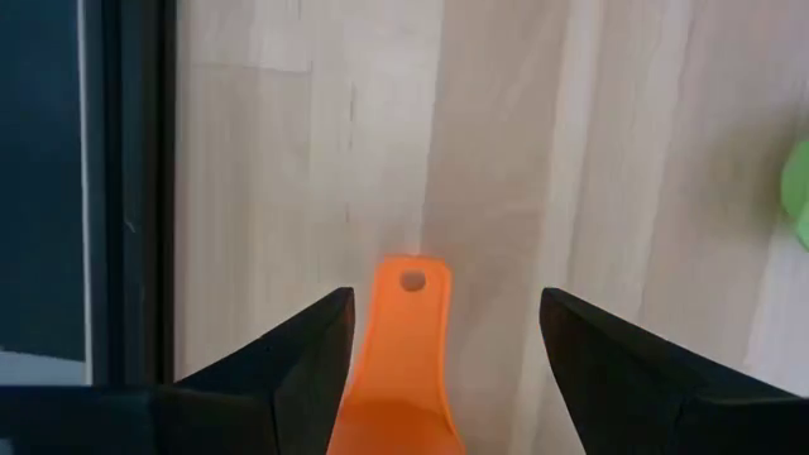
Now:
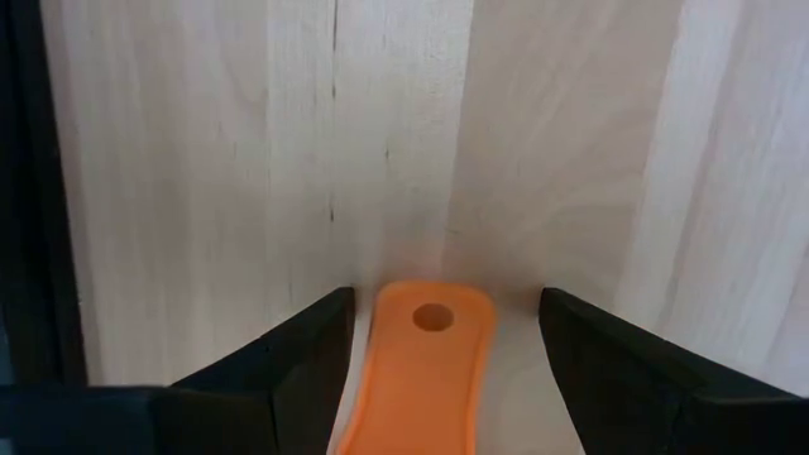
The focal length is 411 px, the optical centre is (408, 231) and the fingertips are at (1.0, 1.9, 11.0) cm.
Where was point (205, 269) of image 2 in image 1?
[263, 254]
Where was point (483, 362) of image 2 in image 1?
[446, 315]
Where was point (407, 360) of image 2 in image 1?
[397, 311]
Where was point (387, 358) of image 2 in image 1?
[382, 312]
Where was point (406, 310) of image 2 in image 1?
[395, 275]
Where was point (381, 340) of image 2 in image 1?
[378, 299]
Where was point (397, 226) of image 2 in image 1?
[390, 224]
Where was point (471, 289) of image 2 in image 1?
[438, 261]
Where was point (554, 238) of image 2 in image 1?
[491, 231]
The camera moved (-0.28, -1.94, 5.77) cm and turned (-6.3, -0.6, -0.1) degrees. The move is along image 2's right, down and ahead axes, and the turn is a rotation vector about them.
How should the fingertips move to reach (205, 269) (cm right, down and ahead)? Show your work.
Match in image 1: (263, 254)
Lens distortion: small
Without the rotation = (263, 254) rotated by (6.3, 0.6, 0.1) degrees = (268, 209)
Parallax in x = 268 - 205 = 63 px
Pixels from centre = 268 - 408 = -140 px
Depth = (focal length × move right - pixels from centre × move ahead) / parallax = (411 × (-0.28) - (-140) × 5.77) / 63 = (-115.08 - (-807.8)) / 63 = 692.72 / 63 = 11.0 cm
Right of the camera = (x - centre x) × depth / focal length = (205 - 408) × 11.0 / 411 = -5.4 cm
Down from the camera = (y - centre y) × depth / focal length = (269 - 231) × 11.0 / 411 = 1.0 cm
Offset = (right, down, depth) - fingertips = (-5.4, 1.0, 11.0) - (1.0, 1.9, 11.0) = (-6.4, -0.9, 0.0) cm
Between the fingers? no
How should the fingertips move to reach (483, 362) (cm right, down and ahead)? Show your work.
Match in image 1: (446, 315)
Lens distortion: small
Without the rotation = (446, 315) rotated by (6.3, 0.6, 0.1) degrees = (450, 269)
Parallax in y = 269 - 362 = -93 px
Pixels from centre = 269 - 231 = 38 px
Depth = (focal length × move down - pixels from centre × move ahead) / parallax = (411 × (-1.94) - 38 × 5.77) / (-93) = (-797.34 - 219.26) / (-93) = -1016.6 / (-93) = 10.9 cm
Right of the camera = (x - centre x) × depth / focal length = (483 - 408) × 10.9 / 411 = 2.0 cm
Down from the camera = (y - centre y) × depth / focal length = (362 - 231) × 10.9 / 411 = 3.5 cm
Offset = (right, down, depth) - fingertips = (2.0, 3.5, 10.9) - (1.0, 1.9, 11.0) = (1.0, 1.6, -0.1) cm
Between the fingers? maybe
